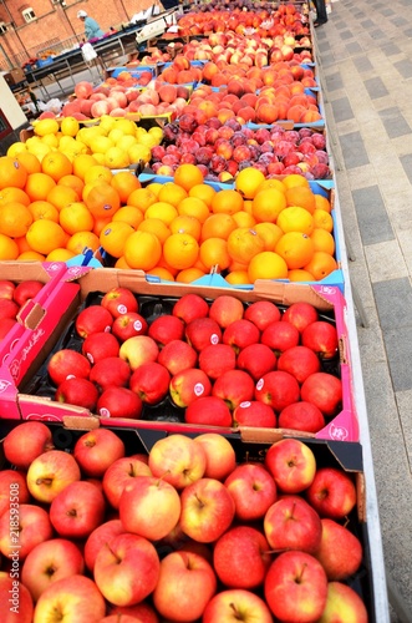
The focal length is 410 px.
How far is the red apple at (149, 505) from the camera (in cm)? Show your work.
Opposite edges: (151, 477), (151, 541)
Physical span ≈ 16.3 cm
Span in pixels = 541 - 477 = 64 px
Depth = focal length * physical span / span in pixels = 410 * 16.3 / 64 = 104.4 cm
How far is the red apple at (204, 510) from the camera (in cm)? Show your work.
Opposite edges: (205, 478), (205, 544)
Physical span ≈ 17.3 cm
Span in pixels = 544 - 478 = 66 px
Depth = focal length * physical span / span in pixels = 410 * 17.3 / 66 = 107.5 cm
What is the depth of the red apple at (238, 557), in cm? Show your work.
Opposite edges: (241, 526), (242, 588)
Physical span ≈ 15.7 cm
Span in pixels = sqrt((242 - 241)^2 + (588 - 526)^2) = 62 px
Depth = focal length * physical span / span in pixels = 410 * 15.7 / 62 = 103.8 cm
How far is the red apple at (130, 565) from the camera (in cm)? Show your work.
Opposite edges: (126, 533), (126, 606)
Physical span ≈ 17.0 cm
Span in pixels = 606 - 533 = 73 px
Depth = focal length * physical span / span in pixels = 410 * 17.0 / 73 = 95.5 cm
